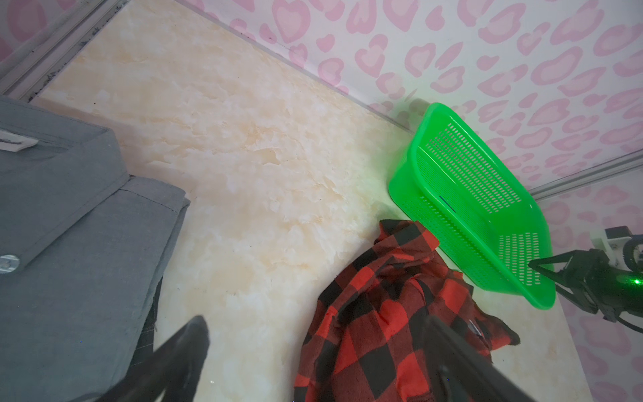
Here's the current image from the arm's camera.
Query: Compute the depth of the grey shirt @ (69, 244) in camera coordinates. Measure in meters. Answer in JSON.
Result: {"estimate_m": 0.181}
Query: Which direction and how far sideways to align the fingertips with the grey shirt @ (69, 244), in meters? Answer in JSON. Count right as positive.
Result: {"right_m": -0.195}
